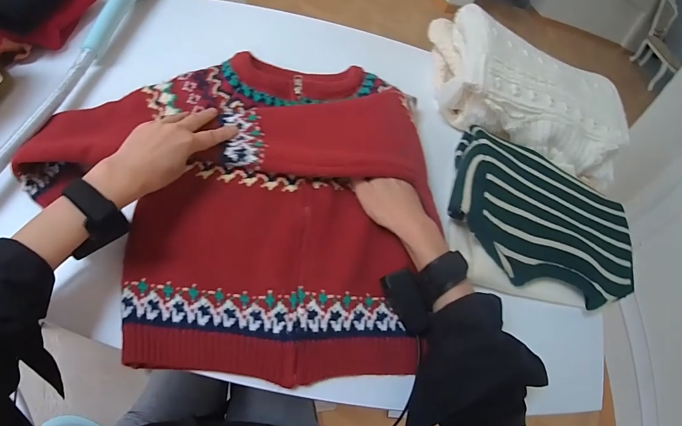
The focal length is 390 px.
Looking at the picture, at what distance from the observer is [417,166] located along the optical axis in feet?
1.577

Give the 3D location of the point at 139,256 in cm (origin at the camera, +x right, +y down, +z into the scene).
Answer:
(-20.1, 4.7, 35.7)

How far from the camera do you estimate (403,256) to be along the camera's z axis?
0.450 metres

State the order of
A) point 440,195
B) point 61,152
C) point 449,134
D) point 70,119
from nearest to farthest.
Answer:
1. point 61,152
2. point 70,119
3. point 440,195
4. point 449,134

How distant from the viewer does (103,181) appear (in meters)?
0.301

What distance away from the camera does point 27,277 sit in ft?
0.792

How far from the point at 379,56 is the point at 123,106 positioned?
1.338 ft

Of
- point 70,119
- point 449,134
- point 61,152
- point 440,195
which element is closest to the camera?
point 61,152

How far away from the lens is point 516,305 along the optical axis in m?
0.428

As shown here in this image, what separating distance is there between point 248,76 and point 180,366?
37.2 cm

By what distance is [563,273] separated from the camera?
477 mm

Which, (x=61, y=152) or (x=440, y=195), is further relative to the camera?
(x=440, y=195)

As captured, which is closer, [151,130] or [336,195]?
[151,130]

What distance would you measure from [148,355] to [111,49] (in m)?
0.457

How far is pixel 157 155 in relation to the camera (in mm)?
341

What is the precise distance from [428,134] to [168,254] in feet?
1.330

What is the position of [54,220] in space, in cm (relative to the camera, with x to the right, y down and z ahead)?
(-23.5, 0.9, 26.1)

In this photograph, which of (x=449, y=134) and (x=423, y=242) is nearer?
(x=423, y=242)

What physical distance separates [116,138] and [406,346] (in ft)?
1.311

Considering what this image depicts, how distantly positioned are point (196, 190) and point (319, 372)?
23.8 centimetres

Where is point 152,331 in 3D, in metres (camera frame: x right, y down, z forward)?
(-0.173, 0.116, 0.327)

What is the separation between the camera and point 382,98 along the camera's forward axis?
0.509 m

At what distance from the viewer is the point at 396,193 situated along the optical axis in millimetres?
446
